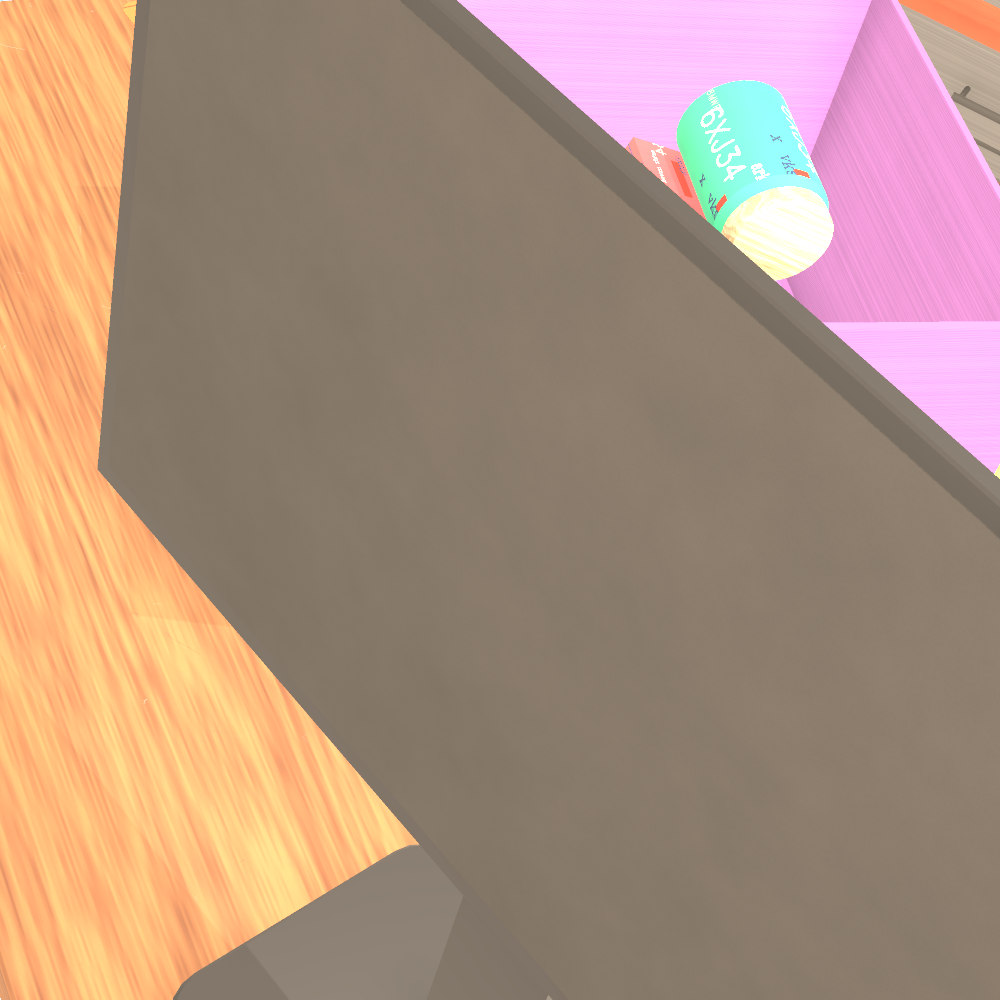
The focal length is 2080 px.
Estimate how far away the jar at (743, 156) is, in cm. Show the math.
True size ≈ 11.8 cm
Edge pixels: (713, 88), (795, 273)
Size in the image = √((795 − 713)² + (273 − 88)²) = 202 px
Distance = focal length × true size / size in the image = 2080 × 11.8 / 202 = 121.5 cm
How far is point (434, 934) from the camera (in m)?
0.993
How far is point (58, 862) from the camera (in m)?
0.990
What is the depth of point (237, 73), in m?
0.734
